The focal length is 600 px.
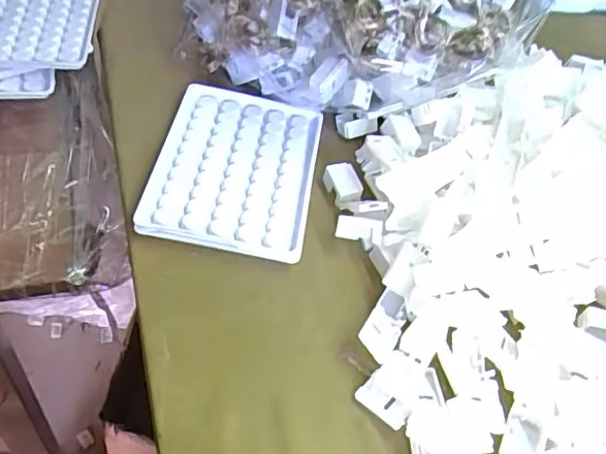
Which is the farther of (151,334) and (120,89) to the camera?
(120,89)

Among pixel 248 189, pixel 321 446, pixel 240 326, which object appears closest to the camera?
pixel 321 446

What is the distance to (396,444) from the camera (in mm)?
283

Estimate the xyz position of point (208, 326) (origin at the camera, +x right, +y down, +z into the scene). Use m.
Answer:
(-0.049, 0.051, 0.307)

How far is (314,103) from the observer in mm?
396

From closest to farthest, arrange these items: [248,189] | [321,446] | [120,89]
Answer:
[321,446], [248,189], [120,89]

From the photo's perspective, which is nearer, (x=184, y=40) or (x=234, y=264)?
(x=234, y=264)

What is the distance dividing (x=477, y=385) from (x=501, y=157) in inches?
5.54

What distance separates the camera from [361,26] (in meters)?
0.332

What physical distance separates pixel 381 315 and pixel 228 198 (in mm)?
112

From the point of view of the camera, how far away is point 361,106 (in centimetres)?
38.6

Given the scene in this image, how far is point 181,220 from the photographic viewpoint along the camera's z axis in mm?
335

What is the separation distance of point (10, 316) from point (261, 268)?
88.4 centimetres

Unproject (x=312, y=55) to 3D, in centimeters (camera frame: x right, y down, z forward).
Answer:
(0.6, -11.3, 39.2)

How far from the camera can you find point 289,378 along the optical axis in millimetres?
297

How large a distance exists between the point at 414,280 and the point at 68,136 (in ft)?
0.868

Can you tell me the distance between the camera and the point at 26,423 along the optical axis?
0.620 meters

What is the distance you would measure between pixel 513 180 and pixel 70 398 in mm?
929

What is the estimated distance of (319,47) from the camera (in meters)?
0.399

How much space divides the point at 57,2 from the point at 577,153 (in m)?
0.388

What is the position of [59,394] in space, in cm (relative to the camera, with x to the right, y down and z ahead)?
(-42.4, 29.2, 103.8)

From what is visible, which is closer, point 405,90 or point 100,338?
point 405,90

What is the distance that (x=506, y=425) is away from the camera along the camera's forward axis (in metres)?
0.290
